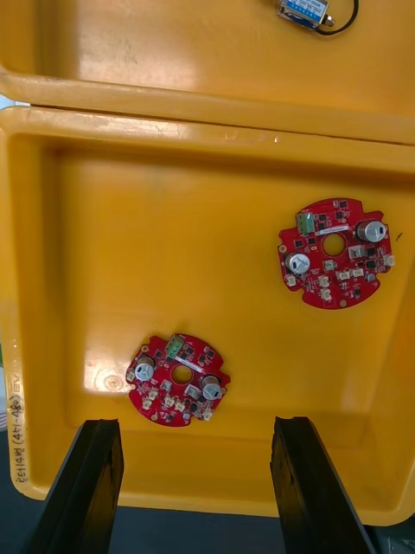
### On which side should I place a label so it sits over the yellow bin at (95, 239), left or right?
left

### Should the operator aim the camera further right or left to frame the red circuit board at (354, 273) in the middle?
right

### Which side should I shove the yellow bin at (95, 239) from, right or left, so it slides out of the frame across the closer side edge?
right

